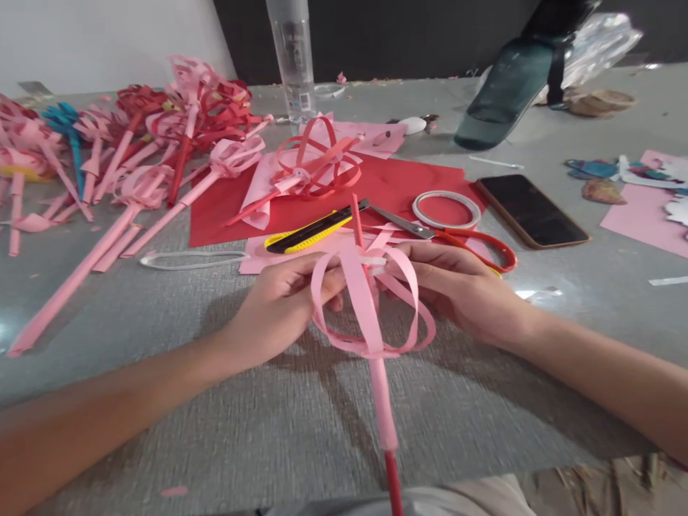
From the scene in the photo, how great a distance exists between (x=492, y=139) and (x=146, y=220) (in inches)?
22.90

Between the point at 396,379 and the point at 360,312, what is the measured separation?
0.12m

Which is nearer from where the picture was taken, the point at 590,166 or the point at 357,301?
the point at 357,301

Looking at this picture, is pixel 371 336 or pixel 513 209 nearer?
pixel 371 336

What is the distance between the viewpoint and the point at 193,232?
0.30m

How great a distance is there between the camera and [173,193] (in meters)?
0.32

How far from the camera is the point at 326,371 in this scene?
206 millimetres

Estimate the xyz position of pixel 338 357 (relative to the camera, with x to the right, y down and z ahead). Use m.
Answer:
(-0.006, 0.125, 0.213)

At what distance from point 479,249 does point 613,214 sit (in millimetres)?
224

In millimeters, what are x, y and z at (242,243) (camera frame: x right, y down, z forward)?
(-133, -25, 287)

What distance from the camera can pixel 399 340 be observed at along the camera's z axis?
0.738 feet

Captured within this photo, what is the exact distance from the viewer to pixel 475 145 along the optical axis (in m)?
0.42

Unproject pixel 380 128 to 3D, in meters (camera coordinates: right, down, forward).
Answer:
(0.068, -0.326, 0.435)

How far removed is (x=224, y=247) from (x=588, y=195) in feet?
1.75

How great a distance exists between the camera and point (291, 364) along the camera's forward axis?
0.683ft

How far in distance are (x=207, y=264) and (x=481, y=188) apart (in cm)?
40.9

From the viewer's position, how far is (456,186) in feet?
1.17

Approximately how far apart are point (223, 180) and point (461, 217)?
1.215ft

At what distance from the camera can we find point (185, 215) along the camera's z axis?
314 millimetres

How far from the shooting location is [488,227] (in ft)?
1.03
